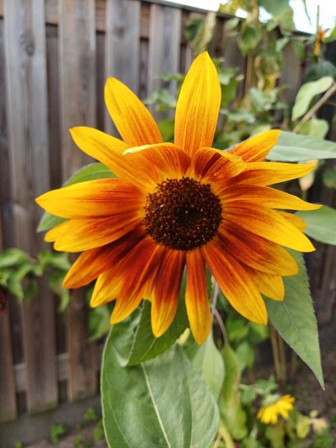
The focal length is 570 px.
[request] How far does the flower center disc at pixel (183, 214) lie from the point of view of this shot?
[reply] 34.6 cm
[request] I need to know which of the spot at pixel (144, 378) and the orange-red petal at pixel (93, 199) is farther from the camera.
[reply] The spot at pixel (144, 378)
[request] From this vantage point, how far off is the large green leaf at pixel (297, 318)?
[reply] 31.8 cm
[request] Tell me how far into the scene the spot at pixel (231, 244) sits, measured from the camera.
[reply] 33.6 cm
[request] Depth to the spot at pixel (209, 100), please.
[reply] 28.9 cm
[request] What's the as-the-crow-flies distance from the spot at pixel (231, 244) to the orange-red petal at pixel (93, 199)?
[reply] 8.8 cm
